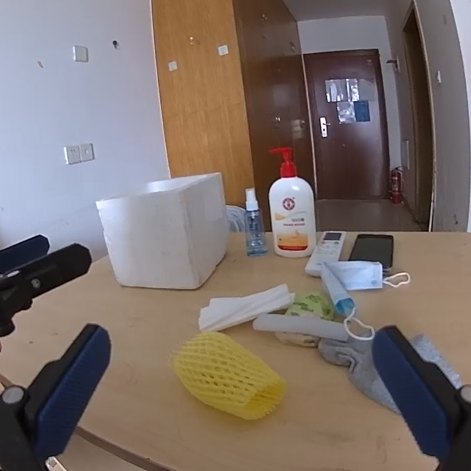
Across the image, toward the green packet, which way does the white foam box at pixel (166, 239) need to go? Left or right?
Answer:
right
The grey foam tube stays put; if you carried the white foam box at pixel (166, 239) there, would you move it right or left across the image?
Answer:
right
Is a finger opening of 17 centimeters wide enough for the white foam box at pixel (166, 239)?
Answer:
No.
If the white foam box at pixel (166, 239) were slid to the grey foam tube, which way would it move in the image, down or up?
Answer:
down
